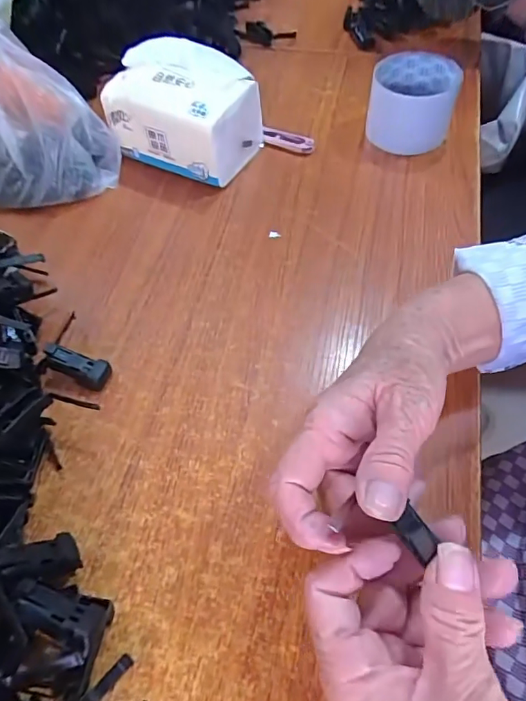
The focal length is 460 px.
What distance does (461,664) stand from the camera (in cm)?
16.3

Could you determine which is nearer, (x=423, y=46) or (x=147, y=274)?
(x=147, y=274)

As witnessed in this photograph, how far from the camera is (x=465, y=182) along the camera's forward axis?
458 mm

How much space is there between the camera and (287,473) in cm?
20.9

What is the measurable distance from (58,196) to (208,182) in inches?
5.74

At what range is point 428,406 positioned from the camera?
21.3cm

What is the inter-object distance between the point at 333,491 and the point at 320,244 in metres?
0.259

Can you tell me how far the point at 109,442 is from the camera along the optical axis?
327 millimetres

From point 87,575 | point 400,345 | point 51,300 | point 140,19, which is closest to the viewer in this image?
point 400,345

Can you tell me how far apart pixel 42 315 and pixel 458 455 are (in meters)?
0.344

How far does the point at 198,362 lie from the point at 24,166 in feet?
0.852

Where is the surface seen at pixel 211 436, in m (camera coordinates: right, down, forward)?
(-0.036, 0.060, 0.326)

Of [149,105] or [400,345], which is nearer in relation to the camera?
[400,345]

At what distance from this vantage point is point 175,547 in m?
0.289

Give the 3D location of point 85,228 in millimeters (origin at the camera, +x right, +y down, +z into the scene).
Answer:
(-170, -117, 445)

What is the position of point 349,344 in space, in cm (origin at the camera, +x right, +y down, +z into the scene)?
(6.8, -0.5, 36.5)

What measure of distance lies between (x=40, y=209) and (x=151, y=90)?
0.515 ft

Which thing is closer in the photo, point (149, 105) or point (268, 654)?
point (268, 654)

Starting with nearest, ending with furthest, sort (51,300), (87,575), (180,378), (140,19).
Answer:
(87,575)
(180,378)
(51,300)
(140,19)

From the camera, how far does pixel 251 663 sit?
254 mm

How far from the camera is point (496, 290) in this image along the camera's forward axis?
26.9 cm

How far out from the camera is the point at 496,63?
0.729 m
